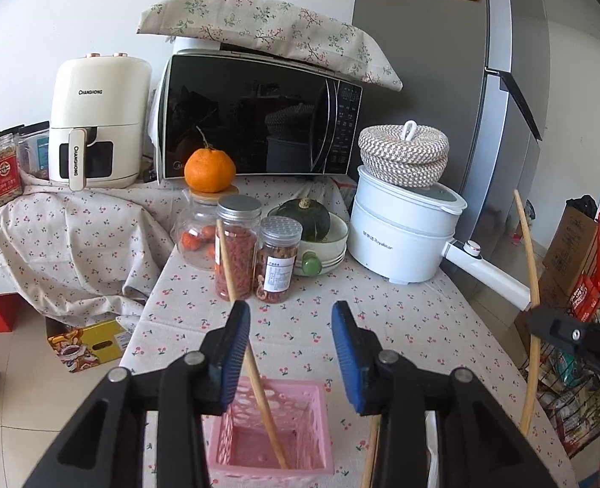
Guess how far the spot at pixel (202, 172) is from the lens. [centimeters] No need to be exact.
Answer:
36 centimeters
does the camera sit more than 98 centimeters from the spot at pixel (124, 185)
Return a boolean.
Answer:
false
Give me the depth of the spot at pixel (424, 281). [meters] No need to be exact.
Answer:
0.50 meters
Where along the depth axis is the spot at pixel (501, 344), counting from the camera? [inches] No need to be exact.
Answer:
30 inches
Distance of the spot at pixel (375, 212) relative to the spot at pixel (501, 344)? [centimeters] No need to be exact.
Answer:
89 centimeters
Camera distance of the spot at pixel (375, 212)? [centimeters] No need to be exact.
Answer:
45 centimeters
